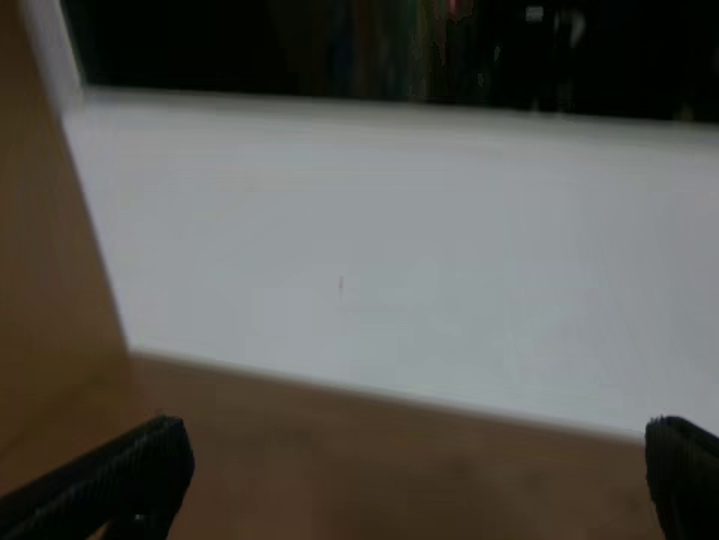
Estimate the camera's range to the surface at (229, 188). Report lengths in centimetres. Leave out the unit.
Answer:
59.7
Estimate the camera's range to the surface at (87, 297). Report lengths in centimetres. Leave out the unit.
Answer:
69.3
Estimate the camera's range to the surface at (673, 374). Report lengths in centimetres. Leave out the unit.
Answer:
53.4
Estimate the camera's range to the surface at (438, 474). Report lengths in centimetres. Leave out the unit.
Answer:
55.8
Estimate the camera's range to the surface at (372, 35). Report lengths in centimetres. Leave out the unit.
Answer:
48.5
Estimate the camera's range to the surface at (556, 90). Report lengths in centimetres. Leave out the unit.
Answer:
46.0
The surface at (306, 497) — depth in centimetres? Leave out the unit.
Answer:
54.1
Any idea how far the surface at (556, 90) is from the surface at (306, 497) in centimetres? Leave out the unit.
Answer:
50.1
